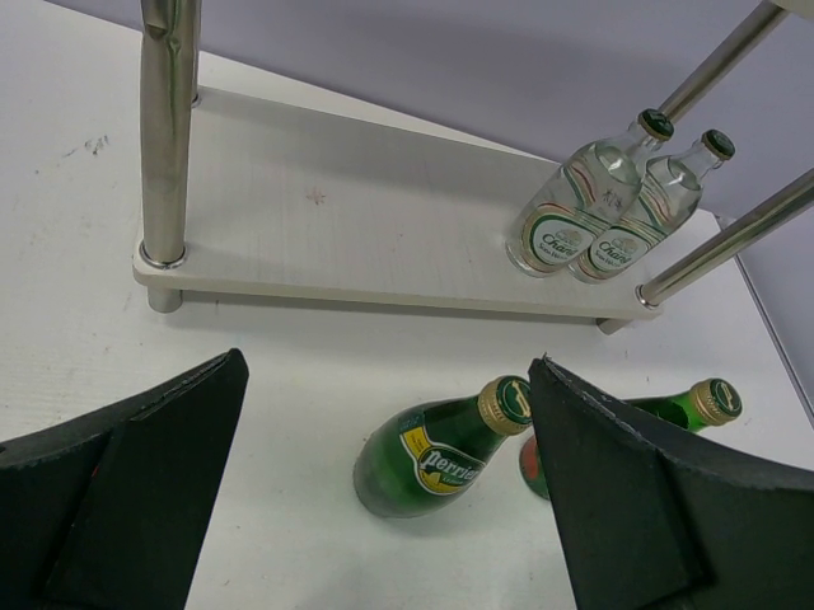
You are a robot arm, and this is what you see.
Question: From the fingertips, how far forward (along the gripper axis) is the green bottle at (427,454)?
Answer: 35 mm.

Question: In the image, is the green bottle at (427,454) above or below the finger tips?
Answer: Below.

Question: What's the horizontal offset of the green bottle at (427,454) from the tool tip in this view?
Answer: Right by 18 mm.

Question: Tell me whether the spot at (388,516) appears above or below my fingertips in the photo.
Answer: Below.

